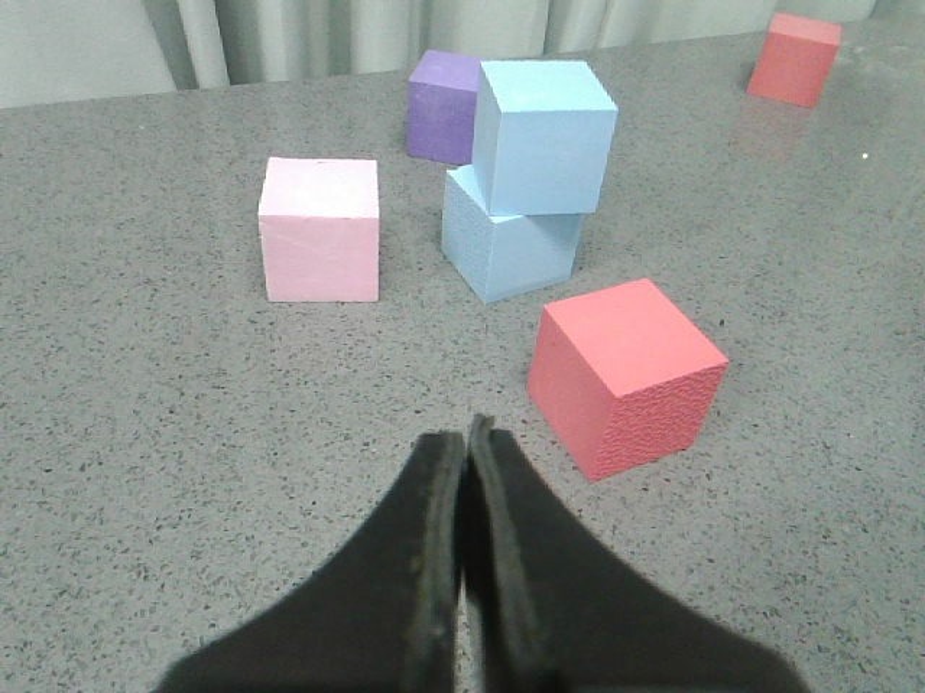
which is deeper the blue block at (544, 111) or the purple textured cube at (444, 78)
purple textured cube

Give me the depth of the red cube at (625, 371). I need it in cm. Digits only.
30.3

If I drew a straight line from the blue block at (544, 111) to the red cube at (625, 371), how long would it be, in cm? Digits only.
13.5

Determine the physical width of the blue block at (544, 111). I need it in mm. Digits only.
75

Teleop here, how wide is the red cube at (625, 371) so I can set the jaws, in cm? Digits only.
8.8

